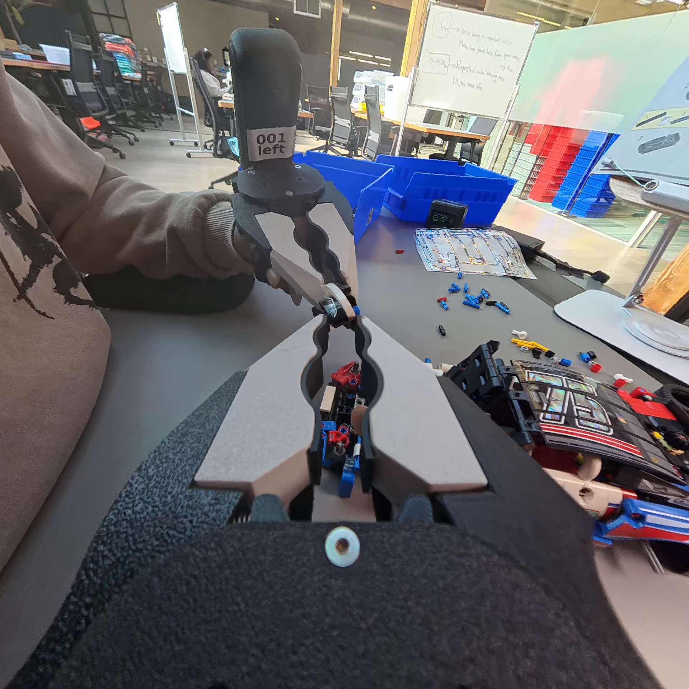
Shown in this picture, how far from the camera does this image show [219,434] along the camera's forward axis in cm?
7.4

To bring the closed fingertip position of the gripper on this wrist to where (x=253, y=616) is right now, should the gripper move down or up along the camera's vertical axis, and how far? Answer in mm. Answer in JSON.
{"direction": "down", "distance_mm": 54}

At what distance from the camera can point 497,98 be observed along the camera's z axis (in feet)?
8.333

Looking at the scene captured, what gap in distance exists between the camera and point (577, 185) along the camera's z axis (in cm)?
395.0

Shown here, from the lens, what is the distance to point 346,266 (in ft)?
0.657

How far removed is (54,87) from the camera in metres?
3.170

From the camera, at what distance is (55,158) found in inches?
10.76

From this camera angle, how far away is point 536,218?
377.0 centimetres

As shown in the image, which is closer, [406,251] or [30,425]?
[30,425]

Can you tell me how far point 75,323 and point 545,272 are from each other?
2.213 feet

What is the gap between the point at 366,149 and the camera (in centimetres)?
346.4

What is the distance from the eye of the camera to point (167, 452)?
0.069 meters

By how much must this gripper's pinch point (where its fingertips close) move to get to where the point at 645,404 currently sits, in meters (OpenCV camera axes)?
(0.235, 0.061, 0.073)

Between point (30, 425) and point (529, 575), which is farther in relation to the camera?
point (30, 425)

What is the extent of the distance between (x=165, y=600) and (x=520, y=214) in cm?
481.0

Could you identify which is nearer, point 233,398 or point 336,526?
point 336,526

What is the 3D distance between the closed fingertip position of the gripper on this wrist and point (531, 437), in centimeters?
12.8

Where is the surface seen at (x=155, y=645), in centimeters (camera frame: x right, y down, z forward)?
(-2.6, 4.1, 4.0)

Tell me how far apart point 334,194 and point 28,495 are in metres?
0.285

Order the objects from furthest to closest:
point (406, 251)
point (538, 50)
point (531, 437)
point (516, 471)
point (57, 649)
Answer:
point (538, 50) → point (406, 251) → point (531, 437) → point (516, 471) → point (57, 649)

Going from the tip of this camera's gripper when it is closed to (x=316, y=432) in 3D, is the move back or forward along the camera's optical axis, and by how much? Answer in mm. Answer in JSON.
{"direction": "back", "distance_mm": 78}

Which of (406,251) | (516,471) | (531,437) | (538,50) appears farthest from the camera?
(538,50)

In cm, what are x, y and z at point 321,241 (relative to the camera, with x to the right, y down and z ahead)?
(-1.8, -8.0, 22.5)

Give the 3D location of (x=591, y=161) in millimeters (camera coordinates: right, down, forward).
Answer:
(3251, -2414, 3809)

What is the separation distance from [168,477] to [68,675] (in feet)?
0.098

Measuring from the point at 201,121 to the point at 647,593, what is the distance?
6463mm

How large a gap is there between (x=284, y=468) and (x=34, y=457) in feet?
0.675
